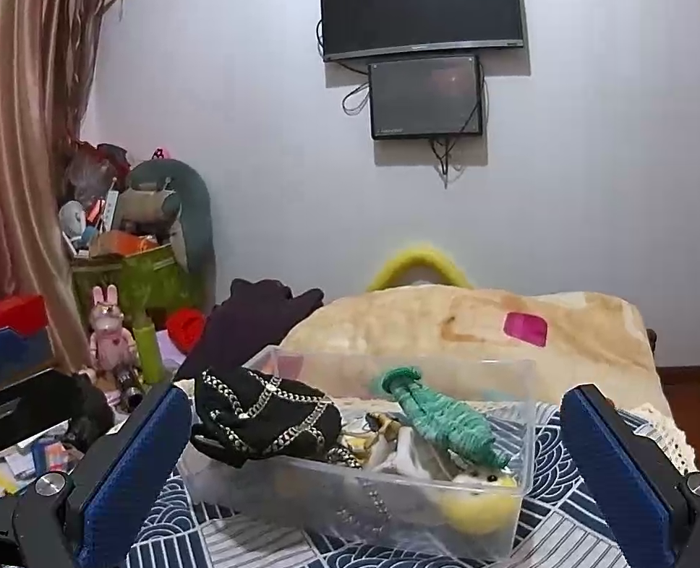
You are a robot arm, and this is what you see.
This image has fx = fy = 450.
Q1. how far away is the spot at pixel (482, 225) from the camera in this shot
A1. That's 158 cm.

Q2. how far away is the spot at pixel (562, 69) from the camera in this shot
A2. That's 131 cm.

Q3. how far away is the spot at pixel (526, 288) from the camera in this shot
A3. That's 159 cm.

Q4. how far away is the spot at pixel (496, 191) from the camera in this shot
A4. That's 153 cm.

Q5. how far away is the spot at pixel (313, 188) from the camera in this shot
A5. That's 174 cm.

